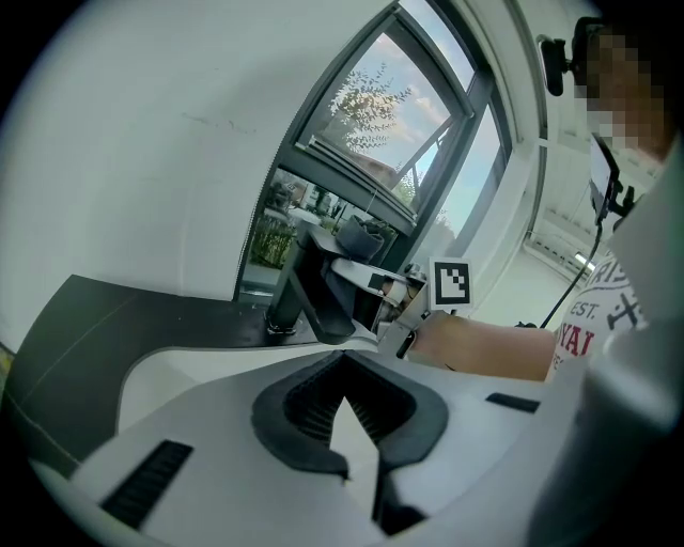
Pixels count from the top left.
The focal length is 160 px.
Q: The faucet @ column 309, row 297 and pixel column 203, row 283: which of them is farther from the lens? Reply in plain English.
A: Of the faucet @ column 309, row 297 and pixel column 203, row 283, the camera is farther from pixel column 203, row 283.
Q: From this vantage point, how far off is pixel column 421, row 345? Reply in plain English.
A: Pixel column 421, row 345 sits 19.6 centimetres from the camera.
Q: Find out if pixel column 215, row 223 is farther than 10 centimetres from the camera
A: Yes
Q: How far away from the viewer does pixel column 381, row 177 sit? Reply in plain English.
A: In this image, the depth of pixel column 381, row 177 is roughly 65.3 centimetres.
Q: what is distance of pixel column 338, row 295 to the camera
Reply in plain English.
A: The range from the camera to pixel column 338, row 295 is 21.8 centimetres.
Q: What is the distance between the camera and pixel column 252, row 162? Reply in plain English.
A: Relative to the camera, pixel column 252, row 162 sits at a depth of 19.0 centimetres.
